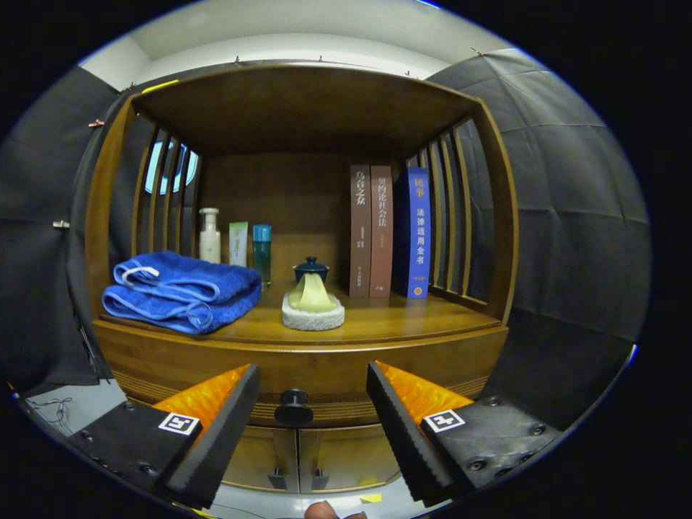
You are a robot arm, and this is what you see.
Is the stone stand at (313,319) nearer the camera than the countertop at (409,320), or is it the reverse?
the stone stand
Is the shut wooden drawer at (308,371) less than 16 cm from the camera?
no
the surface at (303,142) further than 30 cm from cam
yes
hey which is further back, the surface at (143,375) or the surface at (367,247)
the surface at (367,247)
